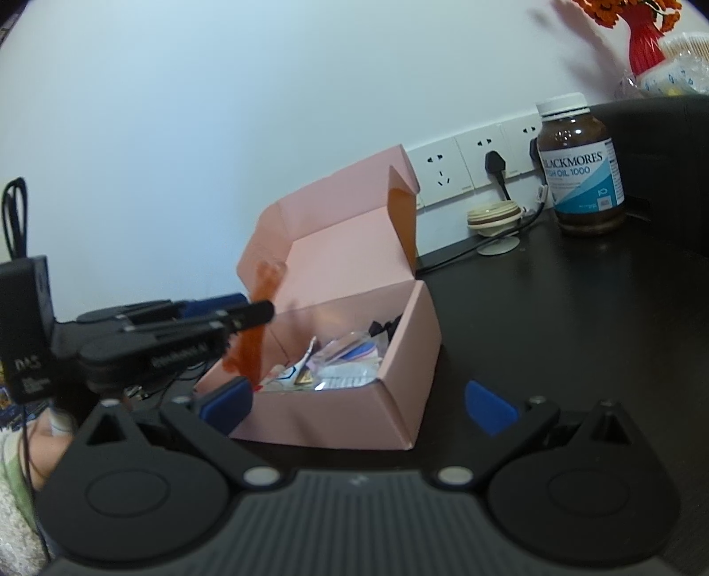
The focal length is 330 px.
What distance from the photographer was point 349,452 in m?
0.20

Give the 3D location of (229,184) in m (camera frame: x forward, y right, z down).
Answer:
(0.494, -0.212, -0.197)

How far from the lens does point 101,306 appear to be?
60.5 cm

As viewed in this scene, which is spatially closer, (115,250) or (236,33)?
(236,33)

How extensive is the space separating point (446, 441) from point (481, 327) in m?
0.12

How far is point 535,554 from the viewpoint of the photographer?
3.3 centimetres

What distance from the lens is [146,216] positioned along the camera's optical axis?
1.711 ft

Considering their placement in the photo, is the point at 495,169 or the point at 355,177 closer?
the point at 355,177

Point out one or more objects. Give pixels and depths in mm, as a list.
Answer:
- brown supplement bottle (578,164): 271 mm
- open pink box (355,355): 246 mm

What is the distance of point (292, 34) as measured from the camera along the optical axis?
15.47 inches

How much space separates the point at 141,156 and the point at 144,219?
12.7 cm

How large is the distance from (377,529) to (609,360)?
0.652 ft

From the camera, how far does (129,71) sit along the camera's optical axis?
0.41m

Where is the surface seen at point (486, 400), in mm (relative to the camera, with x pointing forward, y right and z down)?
(103, 45, 34)

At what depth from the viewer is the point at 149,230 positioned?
53.1 centimetres

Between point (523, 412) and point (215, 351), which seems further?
point (215, 351)

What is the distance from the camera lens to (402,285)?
258 millimetres

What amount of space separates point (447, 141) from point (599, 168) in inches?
9.52
